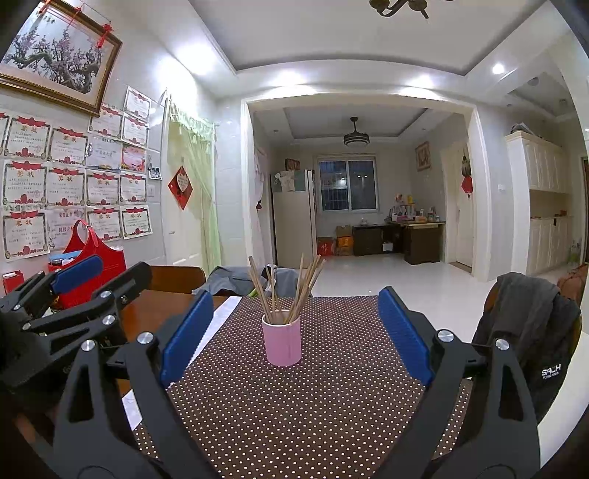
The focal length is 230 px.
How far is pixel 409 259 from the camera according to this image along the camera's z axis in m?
3.66

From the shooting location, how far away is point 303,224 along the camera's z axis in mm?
3999

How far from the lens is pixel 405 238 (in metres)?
3.98

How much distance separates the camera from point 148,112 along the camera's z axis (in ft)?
4.04

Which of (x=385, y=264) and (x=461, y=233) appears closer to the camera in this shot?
(x=461, y=233)

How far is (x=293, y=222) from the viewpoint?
401.2cm

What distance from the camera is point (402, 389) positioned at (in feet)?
0.99

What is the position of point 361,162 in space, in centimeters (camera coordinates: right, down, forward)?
(152.8, -148.2, 495.3)

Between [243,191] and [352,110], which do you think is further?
[352,110]

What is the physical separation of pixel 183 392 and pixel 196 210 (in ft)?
7.02

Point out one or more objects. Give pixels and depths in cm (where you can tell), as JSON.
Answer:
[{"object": "cup", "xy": [282, 343], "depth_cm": 42.2}, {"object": "dark jacket", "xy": [530, 331]}]

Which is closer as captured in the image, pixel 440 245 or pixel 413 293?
pixel 413 293

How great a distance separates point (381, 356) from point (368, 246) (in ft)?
14.80

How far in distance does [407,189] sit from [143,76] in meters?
5.28

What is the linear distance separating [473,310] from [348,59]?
281.4 cm

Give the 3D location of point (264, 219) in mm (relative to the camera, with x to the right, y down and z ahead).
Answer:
(-461, -114, 3386)

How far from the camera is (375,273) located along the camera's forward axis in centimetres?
339.9

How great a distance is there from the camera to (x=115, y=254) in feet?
2.65
